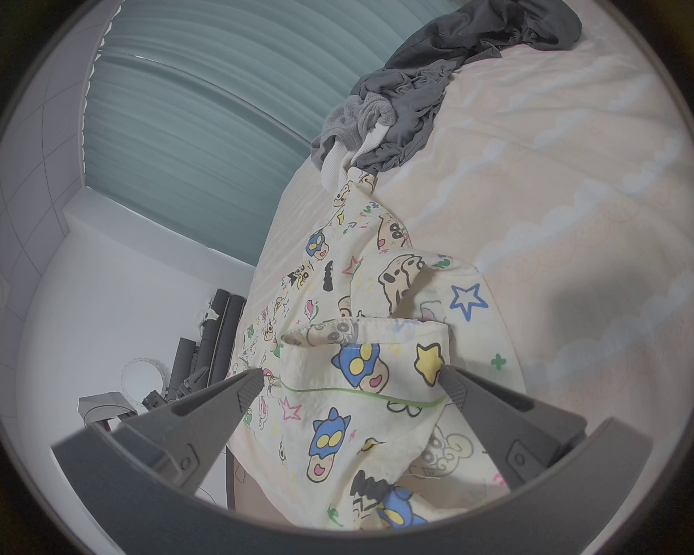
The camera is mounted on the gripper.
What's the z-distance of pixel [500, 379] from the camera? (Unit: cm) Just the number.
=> 7.4
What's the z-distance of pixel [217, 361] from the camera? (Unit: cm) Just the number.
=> 152.8
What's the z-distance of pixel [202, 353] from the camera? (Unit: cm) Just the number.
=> 147.6
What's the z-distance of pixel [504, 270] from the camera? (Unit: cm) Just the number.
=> 9.4
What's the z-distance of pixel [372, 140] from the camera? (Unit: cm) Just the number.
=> 25.2
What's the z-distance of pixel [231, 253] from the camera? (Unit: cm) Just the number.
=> 216.3
